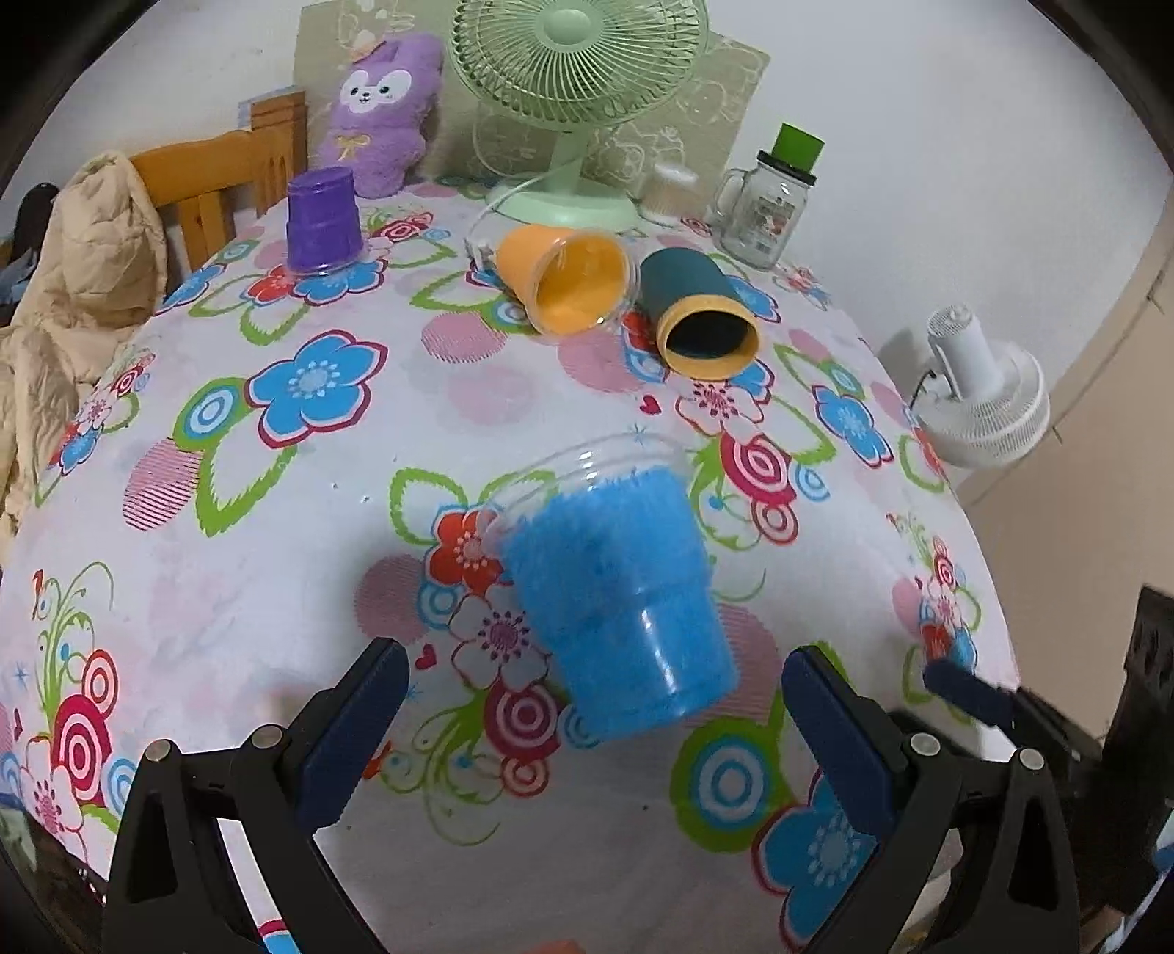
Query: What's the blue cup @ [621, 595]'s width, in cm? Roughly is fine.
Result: 6 centimetres
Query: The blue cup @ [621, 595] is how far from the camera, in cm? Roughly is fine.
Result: 12 centimetres
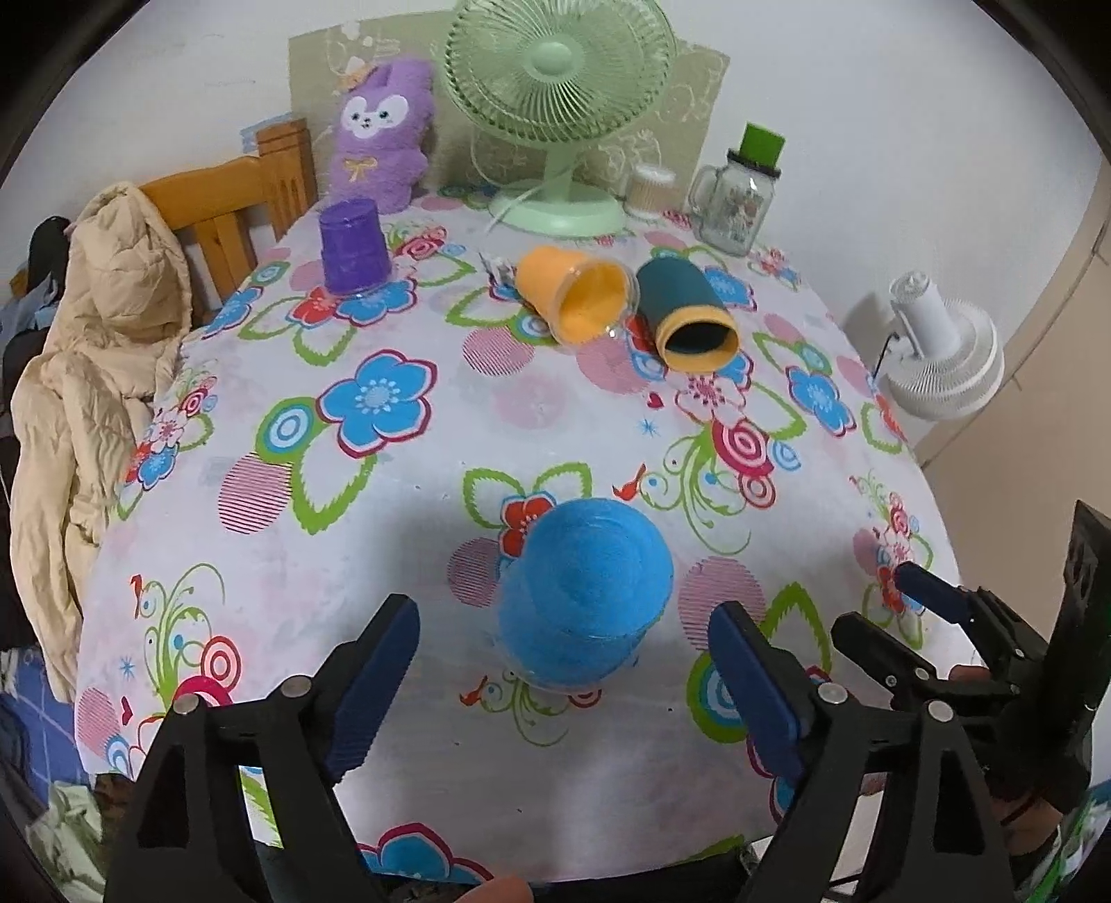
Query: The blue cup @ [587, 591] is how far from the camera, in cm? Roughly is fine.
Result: 14 centimetres
